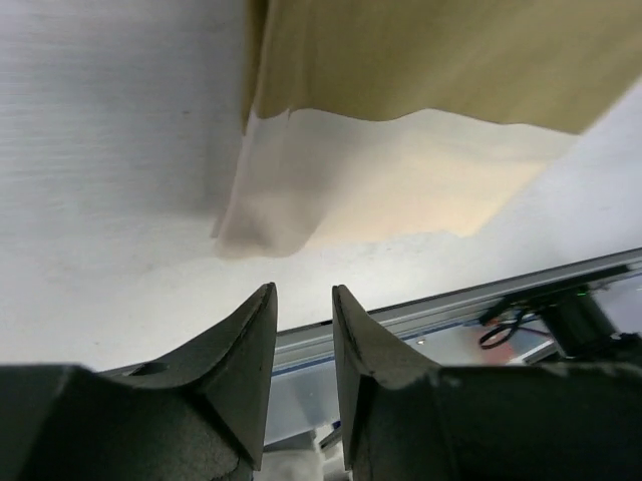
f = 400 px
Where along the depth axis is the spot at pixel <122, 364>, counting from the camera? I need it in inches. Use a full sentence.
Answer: The range from the camera to the spot at pixel <122, 364> is 9.4 inches.
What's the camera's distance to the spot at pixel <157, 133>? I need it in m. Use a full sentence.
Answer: The spot at pixel <157, 133> has a depth from the camera of 0.113 metres.
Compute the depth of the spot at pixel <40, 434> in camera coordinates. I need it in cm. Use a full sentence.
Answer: In camera coordinates, the spot at pixel <40, 434> has a depth of 3.0 centimetres.
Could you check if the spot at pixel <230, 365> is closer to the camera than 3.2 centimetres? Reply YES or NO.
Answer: NO.
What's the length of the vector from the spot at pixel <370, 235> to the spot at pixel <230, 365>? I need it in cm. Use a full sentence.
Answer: Measured in 3D, the distance from the spot at pixel <370, 235> to the spot at pixel <230, 365> is 14.0 centimetres.
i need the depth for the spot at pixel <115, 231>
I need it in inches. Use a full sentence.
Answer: The estimated depth of the spot at pixel <115, 231> from the camera is 5.6 inches.
